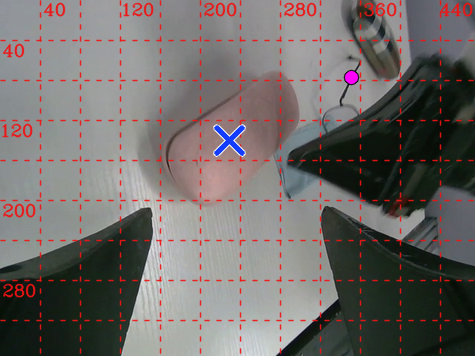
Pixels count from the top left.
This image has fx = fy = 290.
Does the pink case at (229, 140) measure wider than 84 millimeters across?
Nope

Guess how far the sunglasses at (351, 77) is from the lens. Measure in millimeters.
440

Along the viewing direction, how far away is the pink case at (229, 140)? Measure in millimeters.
224

